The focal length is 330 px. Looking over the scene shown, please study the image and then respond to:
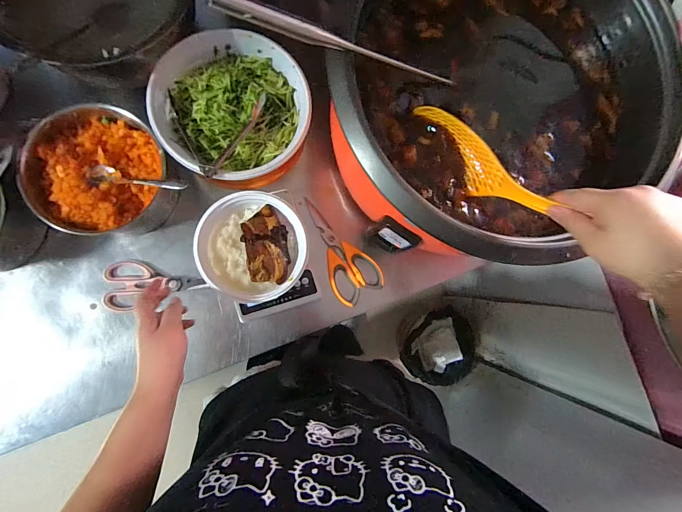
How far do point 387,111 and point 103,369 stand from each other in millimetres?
625

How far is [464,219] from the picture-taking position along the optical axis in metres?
0.46

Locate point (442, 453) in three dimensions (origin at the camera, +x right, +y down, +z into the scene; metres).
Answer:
(0.107, 0.207, 0.343)

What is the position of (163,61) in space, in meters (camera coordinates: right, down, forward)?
(-0.278, -0.304, 0.511)

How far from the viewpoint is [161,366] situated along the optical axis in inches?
15.98

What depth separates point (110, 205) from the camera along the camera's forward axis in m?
0.49

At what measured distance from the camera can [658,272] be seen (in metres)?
0.27

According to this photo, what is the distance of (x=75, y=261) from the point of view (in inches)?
22.09

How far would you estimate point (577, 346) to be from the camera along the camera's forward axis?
0.98 metres

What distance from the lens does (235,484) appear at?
21.5cm

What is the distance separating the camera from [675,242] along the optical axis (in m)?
0.27

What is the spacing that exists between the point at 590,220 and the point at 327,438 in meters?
0.32

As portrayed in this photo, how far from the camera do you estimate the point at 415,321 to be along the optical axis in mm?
1326

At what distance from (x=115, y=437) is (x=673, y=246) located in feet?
1.91

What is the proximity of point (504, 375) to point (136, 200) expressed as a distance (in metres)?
1.25

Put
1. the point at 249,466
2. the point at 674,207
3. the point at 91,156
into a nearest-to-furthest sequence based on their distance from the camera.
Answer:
the point at 249,466
the point at 674,207
the point at 91,156

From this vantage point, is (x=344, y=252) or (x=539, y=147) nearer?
(x=539, y=147)

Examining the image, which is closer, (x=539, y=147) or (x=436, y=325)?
(x=539, y=147)

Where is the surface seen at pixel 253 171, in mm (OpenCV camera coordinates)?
(-140, -136, 522)

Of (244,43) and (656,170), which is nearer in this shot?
(656,170)

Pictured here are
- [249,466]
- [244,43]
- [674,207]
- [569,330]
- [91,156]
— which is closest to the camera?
[249,466]

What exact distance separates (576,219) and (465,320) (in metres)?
1.05

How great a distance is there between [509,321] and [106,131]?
49.60 inches
